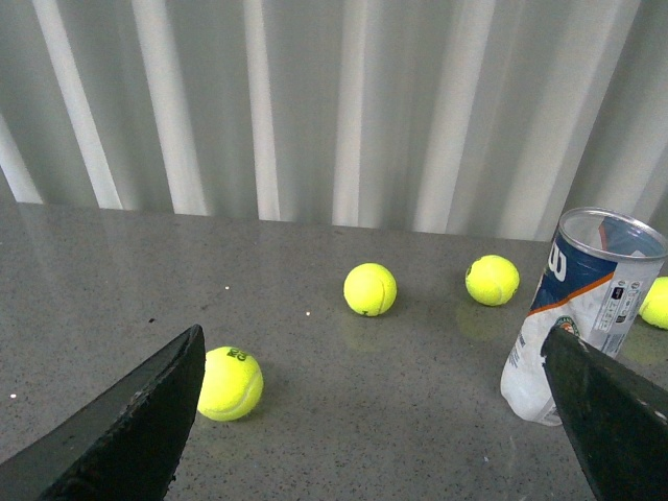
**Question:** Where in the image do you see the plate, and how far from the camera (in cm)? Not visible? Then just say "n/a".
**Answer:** n/a

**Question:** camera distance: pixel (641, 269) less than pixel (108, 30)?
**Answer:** Yes

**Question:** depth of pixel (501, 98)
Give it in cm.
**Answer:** About 62.5 cm

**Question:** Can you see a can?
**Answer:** Yes

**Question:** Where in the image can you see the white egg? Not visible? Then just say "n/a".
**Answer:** n/a

